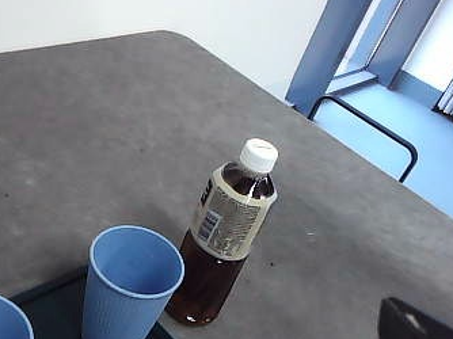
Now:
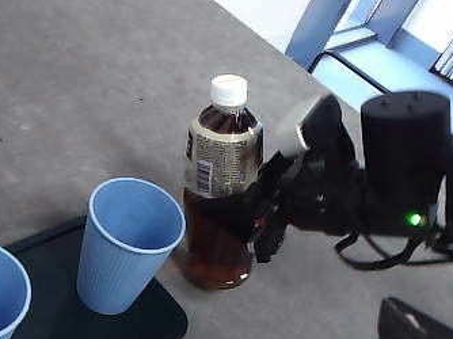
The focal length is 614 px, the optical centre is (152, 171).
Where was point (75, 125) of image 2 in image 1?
[78, 177]
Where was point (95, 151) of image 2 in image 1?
[98, 201]
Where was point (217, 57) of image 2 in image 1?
[216, 106]
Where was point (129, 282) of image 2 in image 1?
[132, 328]
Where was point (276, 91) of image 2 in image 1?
[274, 136]
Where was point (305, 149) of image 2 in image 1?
moved
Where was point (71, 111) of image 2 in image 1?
[73, 164]
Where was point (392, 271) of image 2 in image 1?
hidden
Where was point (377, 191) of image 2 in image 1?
moved
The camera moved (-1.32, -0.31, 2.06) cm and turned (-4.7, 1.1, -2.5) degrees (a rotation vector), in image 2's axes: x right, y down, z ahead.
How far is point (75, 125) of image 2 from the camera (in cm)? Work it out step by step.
Match in image 1: (78, 177)
Lens distortion: small
Without the rotation = (78, 177) rotated by (4.7, -1.1, 2.5) degrees = (67, 123)
Parallax in x = 67 − 75 = -8 px, too small to triangulate
Depth ≈ 76.2 cm
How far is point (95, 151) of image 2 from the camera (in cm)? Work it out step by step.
Match in image 1: (98, 201)
Lens distortion: small
Without the rotation = (98, 201) rotated by (4.7, -1.1, 2.5) degrees = (86, 148)
Parallax in x = 86 − 95 = -9 px, too small to triangulate
Depth ≈ 74.0 cm
